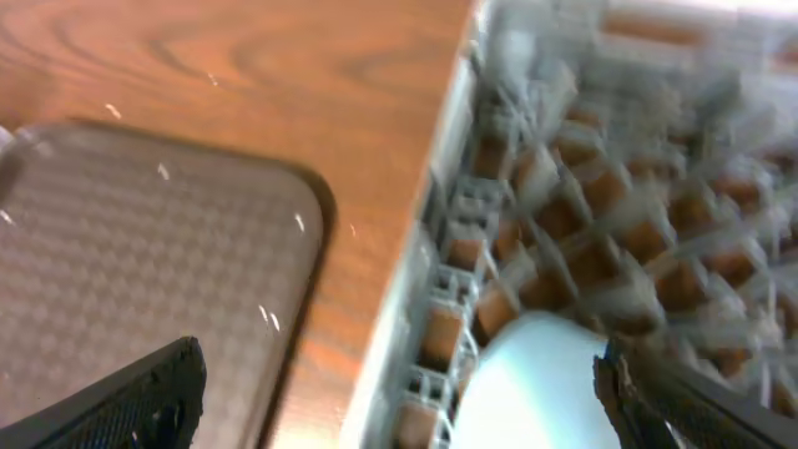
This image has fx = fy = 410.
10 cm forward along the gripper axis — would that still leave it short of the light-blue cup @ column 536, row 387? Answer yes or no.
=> no
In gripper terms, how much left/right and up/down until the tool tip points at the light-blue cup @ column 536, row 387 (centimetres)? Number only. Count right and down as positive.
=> (+5.5, +5.3)
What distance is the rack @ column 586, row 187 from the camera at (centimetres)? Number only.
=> 28.2
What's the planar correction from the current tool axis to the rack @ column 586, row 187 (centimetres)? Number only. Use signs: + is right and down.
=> (+13.3, +2.4)
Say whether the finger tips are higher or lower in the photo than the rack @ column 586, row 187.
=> lower
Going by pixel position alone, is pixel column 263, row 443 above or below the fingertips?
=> below
